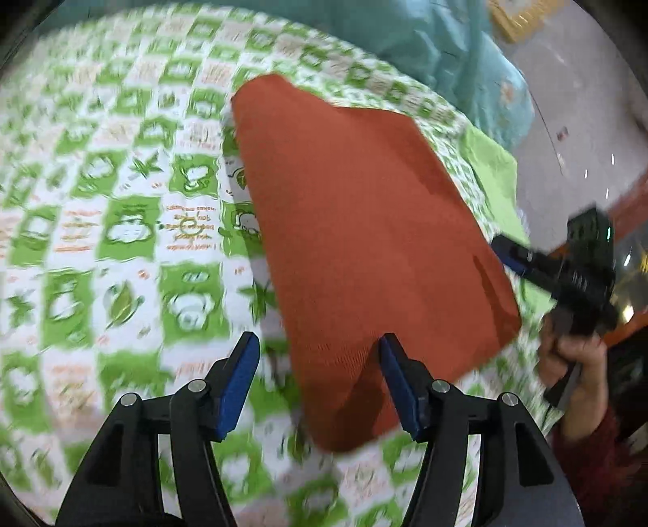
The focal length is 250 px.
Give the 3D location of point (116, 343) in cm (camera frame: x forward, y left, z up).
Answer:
(10.1, 11.2, -3.9)

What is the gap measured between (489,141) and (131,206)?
71.6 centimetres

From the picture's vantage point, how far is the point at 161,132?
15.6 centimetres

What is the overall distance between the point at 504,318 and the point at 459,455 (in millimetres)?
205

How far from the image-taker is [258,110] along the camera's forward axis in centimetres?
16.5

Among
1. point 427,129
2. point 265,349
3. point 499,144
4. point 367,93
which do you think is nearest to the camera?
point 265,349

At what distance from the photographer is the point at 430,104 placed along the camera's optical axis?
0.36m

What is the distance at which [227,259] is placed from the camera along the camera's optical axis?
0.513 ft

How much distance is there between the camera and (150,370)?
106 millimetres

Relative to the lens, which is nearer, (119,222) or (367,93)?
(119,222)

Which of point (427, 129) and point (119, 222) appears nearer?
point (119, 222)

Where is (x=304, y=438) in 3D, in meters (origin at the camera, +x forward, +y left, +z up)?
(0.129, 0.009, -0.100)

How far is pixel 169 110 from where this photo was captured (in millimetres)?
162

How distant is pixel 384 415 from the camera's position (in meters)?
0.12

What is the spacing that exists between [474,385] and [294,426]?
0.542 ft

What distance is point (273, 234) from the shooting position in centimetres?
14.2

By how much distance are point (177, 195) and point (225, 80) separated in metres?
0.15

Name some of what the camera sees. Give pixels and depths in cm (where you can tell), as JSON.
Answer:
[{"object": "folded rust-orange cloth", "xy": [361, 227]}, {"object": "floor", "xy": [575, 101]}, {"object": "green-and-white patterned bedsheet", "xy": [122, 227], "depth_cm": 12.4}]
